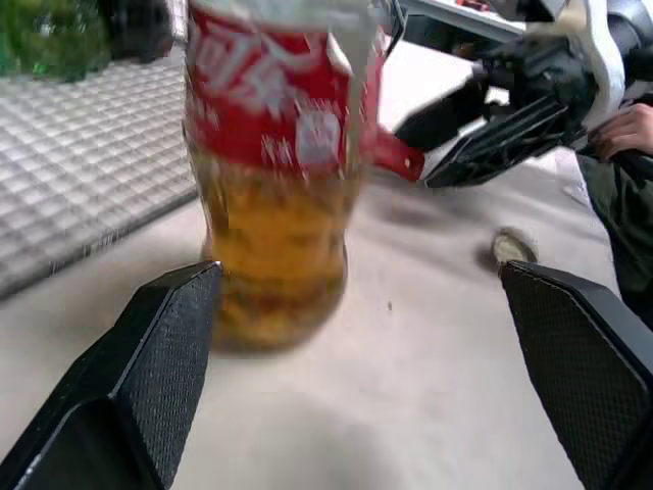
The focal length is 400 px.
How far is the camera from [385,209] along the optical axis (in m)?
0.213

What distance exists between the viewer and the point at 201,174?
0.112 metres

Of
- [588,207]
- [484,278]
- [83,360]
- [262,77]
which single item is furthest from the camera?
[588,207]

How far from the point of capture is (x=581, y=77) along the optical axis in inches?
7.46

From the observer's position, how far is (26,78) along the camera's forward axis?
0.255 metres

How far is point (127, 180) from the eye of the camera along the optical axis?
192 mm

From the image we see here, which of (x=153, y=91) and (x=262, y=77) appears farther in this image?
(x=153, y=91)

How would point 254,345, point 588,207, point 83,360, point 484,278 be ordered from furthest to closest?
point 588,207 → point 484,278 → point 254,345 → point 83,360

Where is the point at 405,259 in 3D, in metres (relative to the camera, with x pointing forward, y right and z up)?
(0.188, 0.036, -0.007)

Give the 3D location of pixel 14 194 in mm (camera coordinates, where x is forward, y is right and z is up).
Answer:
(169, -133, 21)

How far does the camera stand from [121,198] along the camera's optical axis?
180 millimetres

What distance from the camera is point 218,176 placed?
10.8 centimetres

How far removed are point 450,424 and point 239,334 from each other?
7.4 cm

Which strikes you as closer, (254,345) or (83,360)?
(83,360)

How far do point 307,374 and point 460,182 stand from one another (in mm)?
133

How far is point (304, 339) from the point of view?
143 mm

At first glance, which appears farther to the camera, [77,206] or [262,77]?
[77,206]

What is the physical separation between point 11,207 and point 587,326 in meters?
0.199

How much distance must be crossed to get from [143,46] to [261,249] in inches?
10.71

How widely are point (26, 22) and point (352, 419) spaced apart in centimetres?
29.4

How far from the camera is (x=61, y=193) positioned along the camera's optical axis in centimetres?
17.5

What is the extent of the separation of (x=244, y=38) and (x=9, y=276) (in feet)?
0.389

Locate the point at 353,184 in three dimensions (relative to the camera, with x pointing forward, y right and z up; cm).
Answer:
(11.9, 0.7, 1.8)
